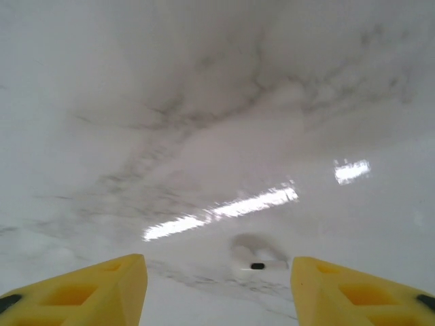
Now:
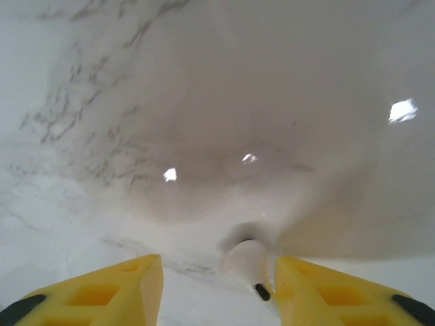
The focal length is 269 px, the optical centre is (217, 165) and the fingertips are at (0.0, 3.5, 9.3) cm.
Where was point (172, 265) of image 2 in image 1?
[184, 279]
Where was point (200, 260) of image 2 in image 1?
[205, 272]
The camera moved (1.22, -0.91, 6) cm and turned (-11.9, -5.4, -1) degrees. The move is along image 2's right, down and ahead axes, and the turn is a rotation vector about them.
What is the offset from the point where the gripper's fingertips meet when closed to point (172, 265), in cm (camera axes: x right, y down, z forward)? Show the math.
In image 1: (184, 279)
Lens distortion: small
Corrected for the turn = (184, 279) rotated by (11.9, 5.4, 1) degrees = (209, 217)
Parallax in y = 217 - 265 = -48 px
Pixels from centre = 217 - 165 = 52 px
Depth = (focal length · move down - pixels from centre · move ahead) / parallax = (269 · (-0.91) - 52 · 6) / (-48) = (-244.79 - 312) / (-48) = -556.79 / (-48) = 11.6 cm
Right of the camera = (x - centre x) · depth / focal length = (172 - 217) · 11.6 / 269 = -1.9 cm
Down from the camera = (y - centre y) · depth / focal length = (265 - 165) · 11.6 / 269 = 4.3 cm
From the fingertips = (right, down, depth) - fingertips = (-1.9, 4.3, 11.6) - (0.0, 3.5, 9.3) = (-1.9, 0.8, 2.3) cm
Between the fingers? no
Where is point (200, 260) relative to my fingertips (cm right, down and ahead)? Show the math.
In image 1: (205, 272)
Lens distortion: small
Corrected for the turn = (205, 272) rotated by (11.9, 5.4, 1) degrees = (229, 211)
Parallax in y = 211 - 260 = -49 px
Pixels from centre = 211 - 165 = 46 px
Depth = (focal length · move down - pixels from centre · move ahead) / parallax = (269 · (-0.91) - 46 · 6) / (-49) = (-244.79 - 276) / (-49) = -520.79 / (-49) = 10.6 cm
Right of the camera = (x - centre x) · depth / focal length = (200 - 217) · 10.6 / 269 = -0.7 cm
Down from the camera = (y - centre y) · depth / focal length = (260 - 165) · 10.6 / 269 = 3.7 cm
From the fingertips = (right, down, depth) - fingertips = (-0.7, 3.7, 10.6) - (0.0, 3.5, 9.3) = (-0.7, 0.2, 1.3) cm
Between the fingers? maybe
